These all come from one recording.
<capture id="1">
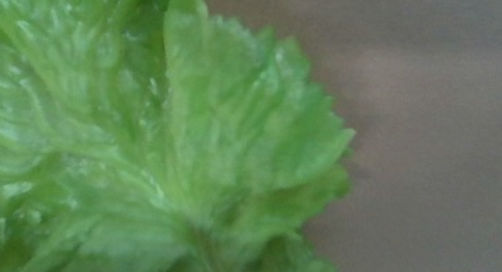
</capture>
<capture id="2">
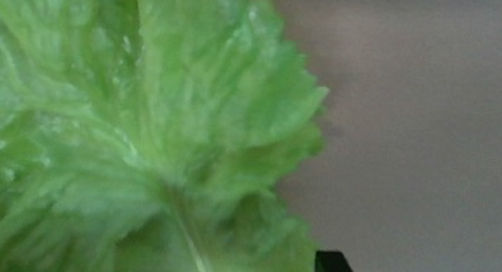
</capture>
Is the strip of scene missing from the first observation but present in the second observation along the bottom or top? Bottom.
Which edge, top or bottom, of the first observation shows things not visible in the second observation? Top.
